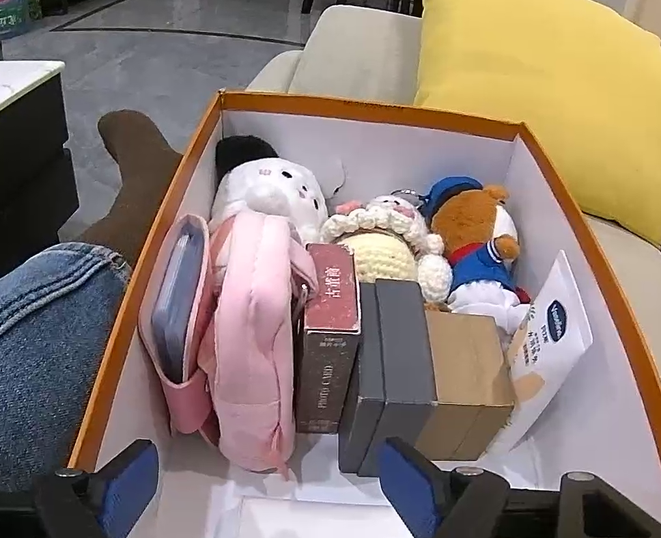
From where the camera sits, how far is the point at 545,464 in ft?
0.803

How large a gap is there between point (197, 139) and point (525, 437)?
0.250 metres

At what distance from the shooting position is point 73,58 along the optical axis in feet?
5.928

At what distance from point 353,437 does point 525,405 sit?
8.6 cm

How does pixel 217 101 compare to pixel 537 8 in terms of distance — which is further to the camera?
pixel 537 8

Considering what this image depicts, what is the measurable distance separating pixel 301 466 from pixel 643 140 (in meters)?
0.506

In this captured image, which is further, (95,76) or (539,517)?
(95,76)

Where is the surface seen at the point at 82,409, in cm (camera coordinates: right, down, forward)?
(-10.9, 6.0, 19.9)

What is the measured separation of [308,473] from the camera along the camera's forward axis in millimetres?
246

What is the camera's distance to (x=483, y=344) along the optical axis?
0.823 feet

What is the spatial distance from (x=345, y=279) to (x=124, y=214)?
19.0cm

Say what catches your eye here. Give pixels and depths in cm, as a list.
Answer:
- grey box (389, 370): 21.2 cm
- dark red card box (331, 336): 21.0 cm
- pink pouch (252, 316): 18.6 cm
- brown carton (464, 364): 24.1 cm
- yellow cushion (556, 90): 48.6 cm
- orange box (622, 311): 20.0 cm

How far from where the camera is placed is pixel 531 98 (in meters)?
0.482

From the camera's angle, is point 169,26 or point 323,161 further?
point 169,26

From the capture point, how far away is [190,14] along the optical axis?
7.850 ft

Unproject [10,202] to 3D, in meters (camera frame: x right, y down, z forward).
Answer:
(-0.475, -0.113, 0.655)

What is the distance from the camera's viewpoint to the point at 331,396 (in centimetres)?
23.9

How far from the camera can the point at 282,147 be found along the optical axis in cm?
34.3
